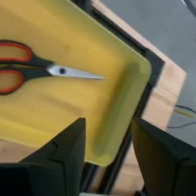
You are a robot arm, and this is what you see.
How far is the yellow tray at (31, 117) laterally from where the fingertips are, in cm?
Left: 11.2 cm

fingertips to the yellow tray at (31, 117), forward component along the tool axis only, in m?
0.152 m

